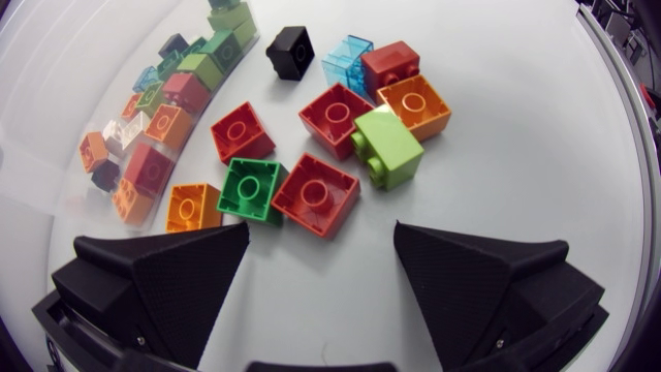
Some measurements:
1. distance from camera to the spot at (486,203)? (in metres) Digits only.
0.108
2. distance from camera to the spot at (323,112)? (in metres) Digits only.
0.135
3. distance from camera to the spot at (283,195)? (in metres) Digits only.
0.113
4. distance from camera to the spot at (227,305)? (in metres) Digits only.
0.117
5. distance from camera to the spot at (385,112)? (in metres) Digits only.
0.108
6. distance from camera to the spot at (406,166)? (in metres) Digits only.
0.102
